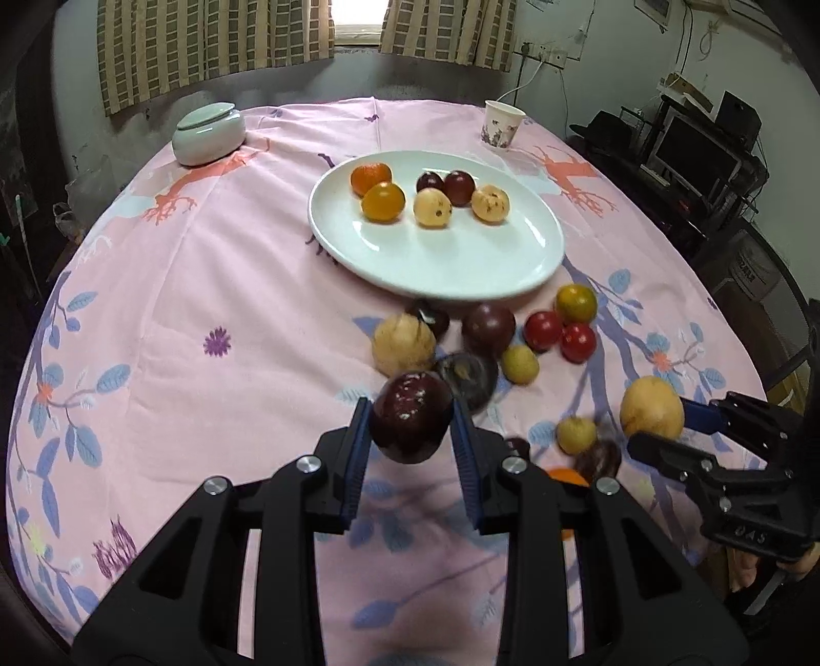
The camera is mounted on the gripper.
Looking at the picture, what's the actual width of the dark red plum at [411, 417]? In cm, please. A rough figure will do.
I'd say 3 centimetres.

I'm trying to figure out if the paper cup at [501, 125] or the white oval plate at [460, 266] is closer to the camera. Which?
The white oval plate, it seems.

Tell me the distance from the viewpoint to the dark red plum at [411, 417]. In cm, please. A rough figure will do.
About 10 centimetres.

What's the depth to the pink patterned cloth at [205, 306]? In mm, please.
Around 228 millimetres.

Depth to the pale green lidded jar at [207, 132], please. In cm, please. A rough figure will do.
About 35 centimetres.

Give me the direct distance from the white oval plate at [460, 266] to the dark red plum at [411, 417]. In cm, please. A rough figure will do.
20 centimetres

